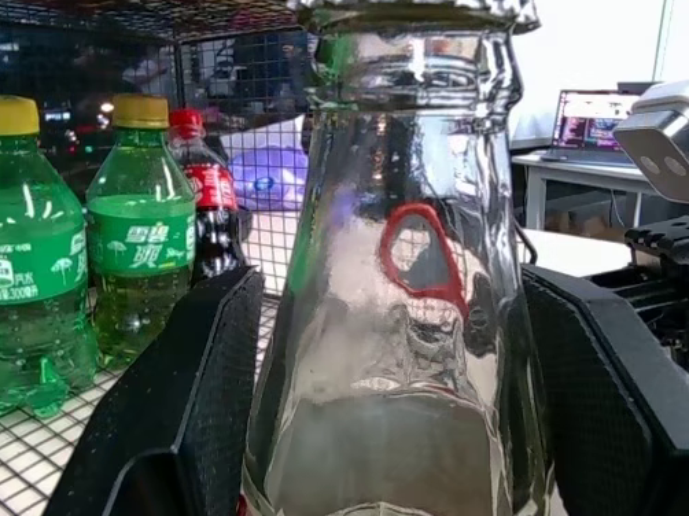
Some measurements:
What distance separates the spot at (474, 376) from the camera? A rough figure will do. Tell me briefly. Looks like 0.08 meters.
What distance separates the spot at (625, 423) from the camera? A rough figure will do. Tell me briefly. Looks like 0.06 meters.
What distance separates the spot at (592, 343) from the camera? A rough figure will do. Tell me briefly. Looks like 0.07 meters.
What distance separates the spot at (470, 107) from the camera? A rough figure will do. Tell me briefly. Looks like 0.08 meters.
